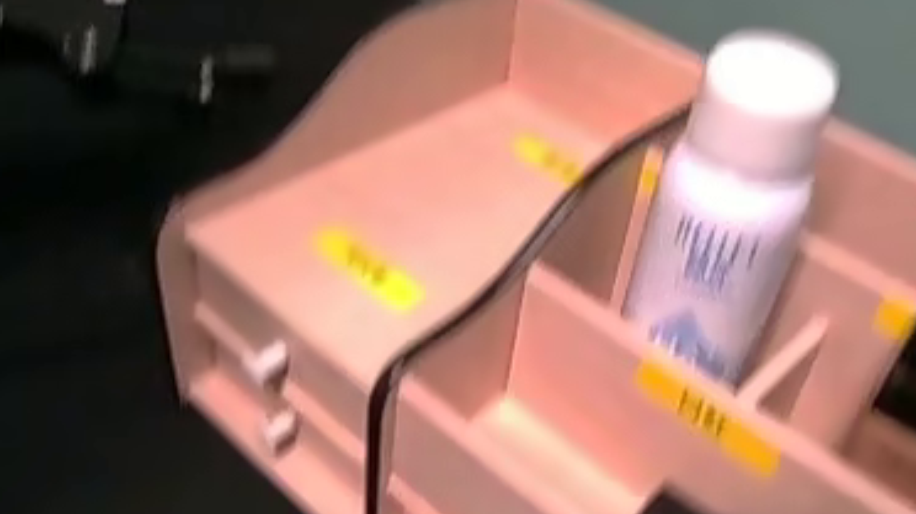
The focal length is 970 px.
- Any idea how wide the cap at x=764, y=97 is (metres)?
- Roughly 0.033 m.
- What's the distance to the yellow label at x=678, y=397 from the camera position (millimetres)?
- Somewhere near 291 mm.
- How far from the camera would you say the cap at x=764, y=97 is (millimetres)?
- Depth: 245 mm.
